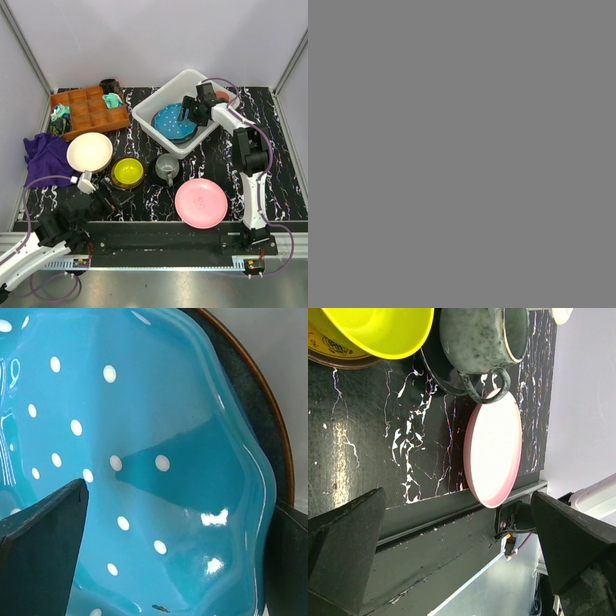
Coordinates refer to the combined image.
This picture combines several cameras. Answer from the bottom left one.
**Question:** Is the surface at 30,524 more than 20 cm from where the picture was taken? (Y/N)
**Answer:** N

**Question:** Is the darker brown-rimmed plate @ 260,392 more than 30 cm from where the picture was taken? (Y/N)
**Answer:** N

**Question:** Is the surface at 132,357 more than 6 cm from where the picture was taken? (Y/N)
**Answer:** Y

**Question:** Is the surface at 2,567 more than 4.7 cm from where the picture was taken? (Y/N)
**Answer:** Y

